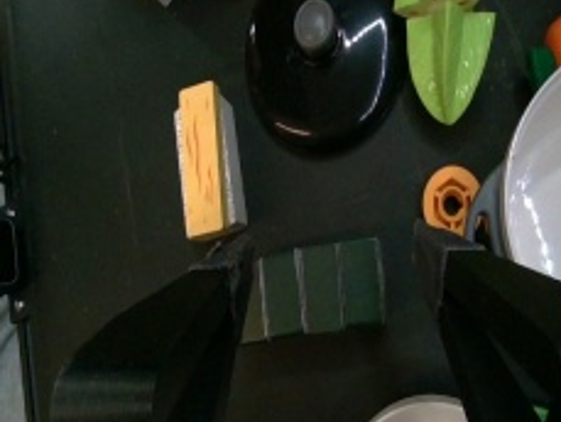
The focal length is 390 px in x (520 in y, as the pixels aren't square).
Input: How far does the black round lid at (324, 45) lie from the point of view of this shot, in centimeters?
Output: 25 cm.
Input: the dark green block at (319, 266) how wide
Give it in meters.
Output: 0.02 m.
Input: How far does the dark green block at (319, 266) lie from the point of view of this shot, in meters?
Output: 0.22 m.
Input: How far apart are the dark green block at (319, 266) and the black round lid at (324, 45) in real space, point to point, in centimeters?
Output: 11 cm.
